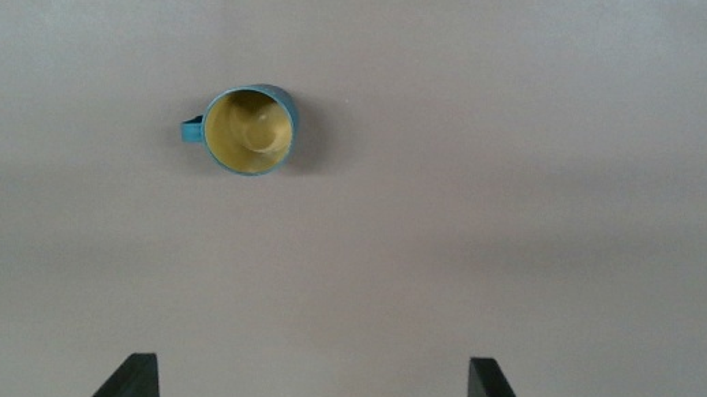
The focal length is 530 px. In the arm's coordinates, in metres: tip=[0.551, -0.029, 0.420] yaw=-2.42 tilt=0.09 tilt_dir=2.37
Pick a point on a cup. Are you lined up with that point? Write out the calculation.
Cup: pixel (247, 127)
Where the gripper would land: (336, 154)
Gap right in the image ~ -0.094 m
Gap up in the image ~ 0.031 m
Image right, in the arm's axes = (cos(yaw), sin(yaw)) = (cos(-2.42), sin(-2.42)) = (-0.751, -0.661)
Image up, in the arm's axes = (-sin(yaw), cos(yaw)) = (0.661, -0.751)
Move = gap right * image right + gap up * image up = -0.094 * (-0.751, -0.661) + 0.031 * (0.661, -0.751) = (0.091, 0.039) m
New position = tip + move = (0.551, -0.029) + (0.091, 0.039) = (0.642, 0.010) m
Distance to move = sqrt(0.091**2 + 0.039**2) = 0.099 m
Lined up (within 0.02 m)? 0.099 >= 0.02, so no
